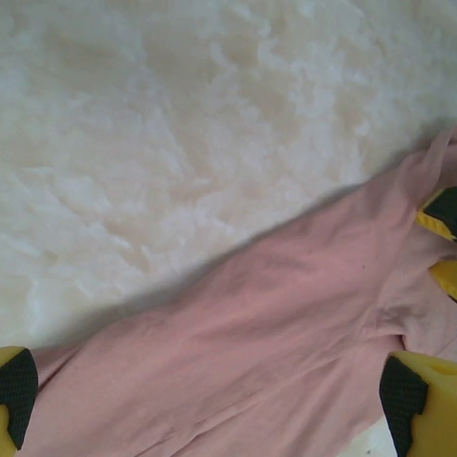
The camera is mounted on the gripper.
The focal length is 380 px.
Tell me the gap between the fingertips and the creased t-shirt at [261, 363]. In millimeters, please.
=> 252
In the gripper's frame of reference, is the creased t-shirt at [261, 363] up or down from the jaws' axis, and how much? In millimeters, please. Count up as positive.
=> -176
